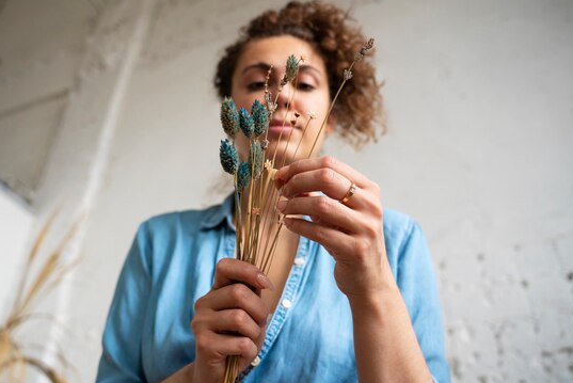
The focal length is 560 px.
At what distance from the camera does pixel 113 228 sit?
72.7 inches

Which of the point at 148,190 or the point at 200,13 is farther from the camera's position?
the point at 200,13

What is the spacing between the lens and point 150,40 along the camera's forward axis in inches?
90.3

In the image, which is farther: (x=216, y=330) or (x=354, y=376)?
(x=354, y=376)

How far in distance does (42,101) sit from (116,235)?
90 centimetres

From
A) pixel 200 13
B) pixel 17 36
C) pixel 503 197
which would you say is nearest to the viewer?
pixel 503 197

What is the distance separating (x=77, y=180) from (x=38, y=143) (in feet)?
1.29

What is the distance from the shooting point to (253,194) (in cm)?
66

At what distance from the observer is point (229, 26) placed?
6.85 feet

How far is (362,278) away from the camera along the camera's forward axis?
24.4 inches

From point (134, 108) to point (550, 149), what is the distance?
1.46m

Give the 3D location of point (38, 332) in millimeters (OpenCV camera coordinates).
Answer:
(-762, 433, 1707)

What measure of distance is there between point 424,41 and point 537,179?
57cm

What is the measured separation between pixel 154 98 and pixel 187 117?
0.22 metres

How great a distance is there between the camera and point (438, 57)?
1587mm

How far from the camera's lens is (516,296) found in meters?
1.19

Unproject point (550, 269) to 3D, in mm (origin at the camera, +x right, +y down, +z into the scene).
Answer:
(555, 164, 1186)

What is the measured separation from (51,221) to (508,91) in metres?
1.40

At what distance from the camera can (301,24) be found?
1.14m

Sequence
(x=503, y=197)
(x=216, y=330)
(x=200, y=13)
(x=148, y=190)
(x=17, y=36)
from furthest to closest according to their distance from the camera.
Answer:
(x=17, y=36), (x=200, y=13), (x=148, y=190), (x=503, y=197), (x=216, y=330)

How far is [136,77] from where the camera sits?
222 cm

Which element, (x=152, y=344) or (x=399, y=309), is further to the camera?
(x=152, y=344)

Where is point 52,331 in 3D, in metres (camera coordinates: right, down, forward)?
(-0.71, 0.43, 1.69)
